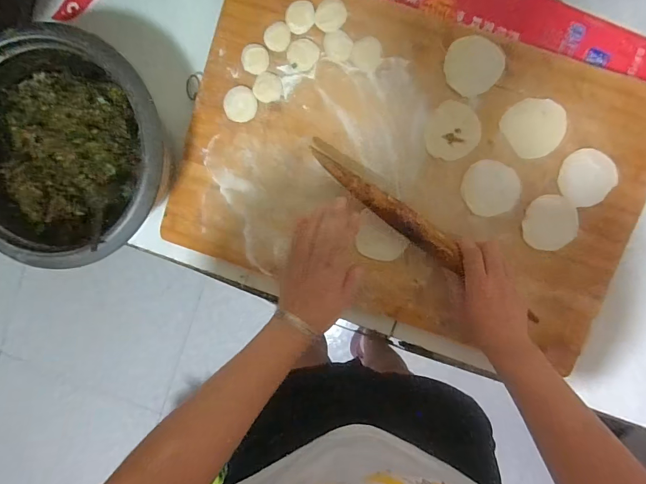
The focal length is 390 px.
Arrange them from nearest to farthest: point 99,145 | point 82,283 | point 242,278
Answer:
point 99,145
point 242,278
point 82,283

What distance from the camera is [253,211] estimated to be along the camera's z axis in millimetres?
508

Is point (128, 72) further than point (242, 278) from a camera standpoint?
No

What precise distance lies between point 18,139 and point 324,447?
0.528 meters

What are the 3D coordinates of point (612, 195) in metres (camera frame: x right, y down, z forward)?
(0.353, -0.057, 0.473)

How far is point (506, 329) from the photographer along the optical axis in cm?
42.3

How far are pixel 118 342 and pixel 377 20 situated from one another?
54.78 inches

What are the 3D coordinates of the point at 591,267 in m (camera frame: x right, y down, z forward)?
(0.333, 0.032, 0.483)

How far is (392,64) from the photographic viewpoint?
0.469m

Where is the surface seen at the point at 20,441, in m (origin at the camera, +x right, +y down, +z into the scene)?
(-1.119, 0.739, 1.439)

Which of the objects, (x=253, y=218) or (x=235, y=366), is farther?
(x=253, y=218)

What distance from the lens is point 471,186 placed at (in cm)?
48.1

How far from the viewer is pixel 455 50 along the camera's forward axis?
1.524 feet

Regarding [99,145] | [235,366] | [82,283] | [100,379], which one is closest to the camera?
[235,366]

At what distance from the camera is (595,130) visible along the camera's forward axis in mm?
470

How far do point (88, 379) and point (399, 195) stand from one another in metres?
1.470

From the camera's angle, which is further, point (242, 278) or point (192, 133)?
point (242, 278)

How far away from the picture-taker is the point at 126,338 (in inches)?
54.97

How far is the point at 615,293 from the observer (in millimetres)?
529

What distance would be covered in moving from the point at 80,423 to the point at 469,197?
1617mm

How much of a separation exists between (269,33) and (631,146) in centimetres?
45.9

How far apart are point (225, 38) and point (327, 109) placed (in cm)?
15.3

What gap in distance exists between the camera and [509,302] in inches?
16.95
